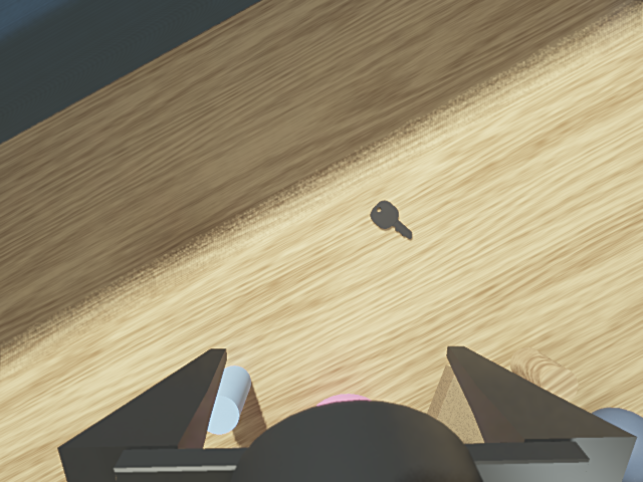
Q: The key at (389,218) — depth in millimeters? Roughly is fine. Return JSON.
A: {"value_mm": 316}
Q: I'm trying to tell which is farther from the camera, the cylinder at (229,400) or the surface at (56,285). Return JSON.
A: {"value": "surface at (56,285)"}
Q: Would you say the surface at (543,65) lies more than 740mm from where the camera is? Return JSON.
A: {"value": false}
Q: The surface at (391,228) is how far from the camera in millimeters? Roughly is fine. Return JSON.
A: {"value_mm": 320}
